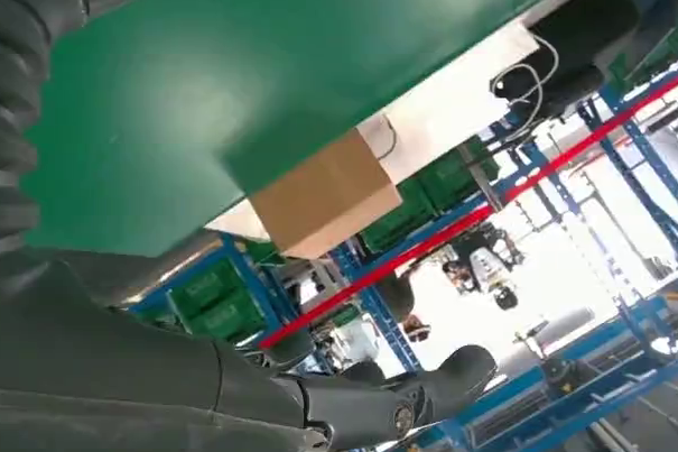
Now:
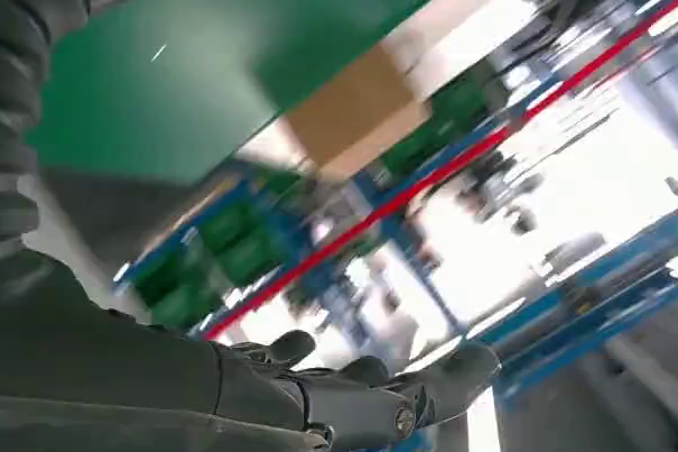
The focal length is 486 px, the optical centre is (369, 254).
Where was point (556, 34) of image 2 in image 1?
[532, 126]
